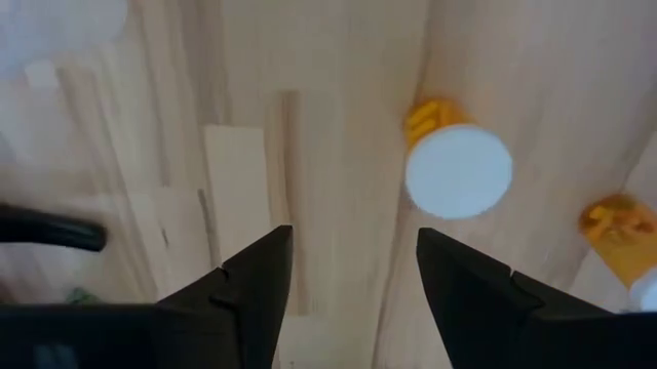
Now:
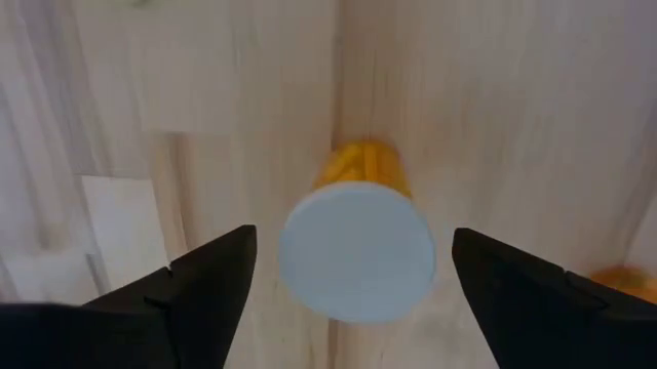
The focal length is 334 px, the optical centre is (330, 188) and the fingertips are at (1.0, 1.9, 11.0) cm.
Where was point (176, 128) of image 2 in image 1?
[289, 86]
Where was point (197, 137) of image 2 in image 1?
[306, 94]
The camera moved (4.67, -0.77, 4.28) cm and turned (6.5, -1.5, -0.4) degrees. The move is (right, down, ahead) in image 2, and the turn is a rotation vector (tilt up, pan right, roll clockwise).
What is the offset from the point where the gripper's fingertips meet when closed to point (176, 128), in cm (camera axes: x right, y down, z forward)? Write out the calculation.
Same point in image 1: (289, 86)
Lens distortion: small
With the camera's turn undone = (289, 86) rotated by (-6.5, 1.5, 0.4) degrees = (299, 126)
Disparity in x = 299 - 176 = 123 px
Pixels from centre = 299 - 330 = -31 px
Depth = (focal length * move right - pixels from centre * move ahead) / disparity = (334 * 4.67 - (-31) * 4.28) / 123 = (1559.78 - (-132.68)) / 123 = 1692.46 / 123 = 13.8 cm
Right of the camera = (x - centre x) * depth / focal length = (176 - 330) * 13.8 / 334 = -6.4 cm
Down from the camera = (y - centre y) * depth / focal length = (128 - 188) * 13.8 / 334 = -2.5 cm
From the fingertips = (right, down, depth) - fingertips = (-6.4, -2.5, 13.8) - (1.0, 1.9, 11.0) = (-7.4, -4.4, 2.8) cm
Is that point where the fingertips would close? no
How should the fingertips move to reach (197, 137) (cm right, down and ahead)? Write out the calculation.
Same point in image 1: (306, 94)
Lens distortion: small
With the camera's turn undone = (306, 94) rotated by (-6.5, 1.5, 0.4) degrees = (316, 134)
Disparity in x = 316 - 197 = 119 px
Pixels from centre = 316 - 330 = -14 px
Depth = (focal length * move right - pixels from centre * move ahead) / disparity = (334 * 4.67 - (-14) * 4.28) / 119 = (1559.78 - (-59.92)) / 119 = 1619.7 / 119 = 13.6 cm
Right of the camera = (x - centre x) * depth / focal length = (197 - 330) * 13.6 / 334 = -5.4 cm
Down from the camera = (y - centre y) * depth / focal length = (137 - 188) * 13.6 / 334 = -2.1 cm
From the fingertips = (right, down, depth) - fingertips = (-5.4, -2.1, 13.6) - (1.0, 1.9, 11.0) = (-6.4, -4.0, 2.6) cm
Is that point where the fingertips would close? no
